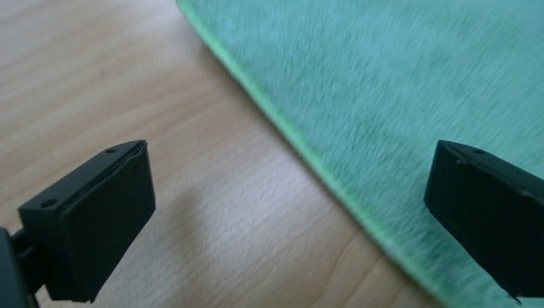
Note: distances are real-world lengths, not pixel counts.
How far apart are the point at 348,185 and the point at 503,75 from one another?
0.079m

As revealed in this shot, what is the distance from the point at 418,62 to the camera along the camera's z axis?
0.392 feet

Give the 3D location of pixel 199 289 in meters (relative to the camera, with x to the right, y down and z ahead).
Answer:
(-0.026, 0.048, 0.098)

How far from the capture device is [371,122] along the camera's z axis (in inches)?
4.12

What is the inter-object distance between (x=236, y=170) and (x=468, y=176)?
0.260ft

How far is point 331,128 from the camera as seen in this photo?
0.110 meters

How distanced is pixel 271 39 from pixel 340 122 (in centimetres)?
5.4

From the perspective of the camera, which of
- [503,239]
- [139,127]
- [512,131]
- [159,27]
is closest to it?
[503,239]

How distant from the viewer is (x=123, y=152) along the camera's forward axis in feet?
0.245

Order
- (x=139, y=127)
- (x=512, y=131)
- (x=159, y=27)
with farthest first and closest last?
(x=159, y=27) > (x=139, y=127) > (x=512, y=131)

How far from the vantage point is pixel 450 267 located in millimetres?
86

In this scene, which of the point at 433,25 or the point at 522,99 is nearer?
the point at 522,99

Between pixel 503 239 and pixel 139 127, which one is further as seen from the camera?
pixel 139 127

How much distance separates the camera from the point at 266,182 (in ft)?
0.372

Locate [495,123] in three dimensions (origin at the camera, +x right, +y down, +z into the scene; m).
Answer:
(0.084, -0.011, 0.103)

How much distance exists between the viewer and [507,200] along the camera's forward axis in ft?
0.203

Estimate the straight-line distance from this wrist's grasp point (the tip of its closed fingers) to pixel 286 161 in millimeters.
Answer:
7

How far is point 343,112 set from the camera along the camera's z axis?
10.8 centimetres

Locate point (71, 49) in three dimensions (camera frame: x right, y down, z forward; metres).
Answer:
(-0.107, -0.056, 0.147)

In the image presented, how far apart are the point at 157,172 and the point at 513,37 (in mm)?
169

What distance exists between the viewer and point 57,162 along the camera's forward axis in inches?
4.74

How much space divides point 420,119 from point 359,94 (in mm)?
25

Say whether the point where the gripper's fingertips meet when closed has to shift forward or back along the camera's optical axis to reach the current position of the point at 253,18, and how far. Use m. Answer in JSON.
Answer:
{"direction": "forward", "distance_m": 0.024}

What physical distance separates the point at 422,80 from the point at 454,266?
7.2 cm

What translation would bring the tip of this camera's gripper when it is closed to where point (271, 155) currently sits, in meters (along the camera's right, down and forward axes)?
(-0.010, -0.001, 0.006)

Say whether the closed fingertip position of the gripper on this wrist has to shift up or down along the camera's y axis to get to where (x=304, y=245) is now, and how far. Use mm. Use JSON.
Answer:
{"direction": "down", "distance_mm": 32}

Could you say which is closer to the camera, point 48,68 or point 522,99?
point 522,99
